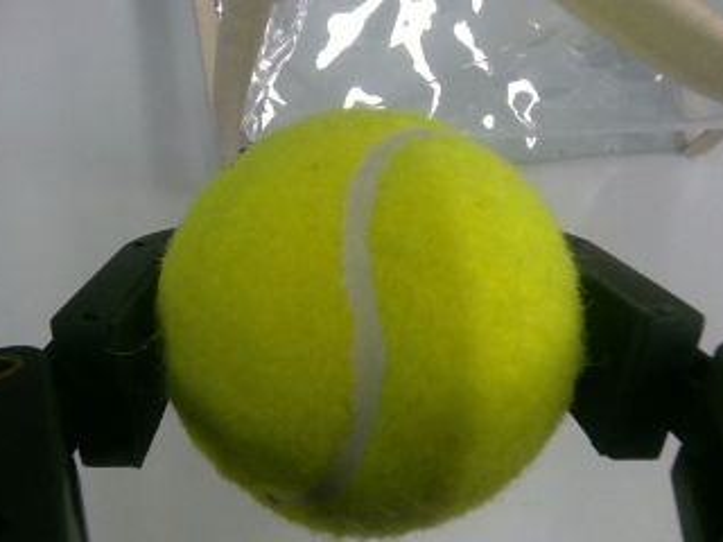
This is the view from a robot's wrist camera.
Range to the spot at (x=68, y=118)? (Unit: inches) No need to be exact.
10

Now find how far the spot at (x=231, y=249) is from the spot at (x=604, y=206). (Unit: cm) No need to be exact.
25

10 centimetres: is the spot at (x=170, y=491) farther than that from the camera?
Yep

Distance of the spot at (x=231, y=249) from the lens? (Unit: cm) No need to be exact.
7

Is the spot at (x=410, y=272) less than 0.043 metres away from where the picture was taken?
Nope

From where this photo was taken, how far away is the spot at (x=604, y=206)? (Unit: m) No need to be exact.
0.27

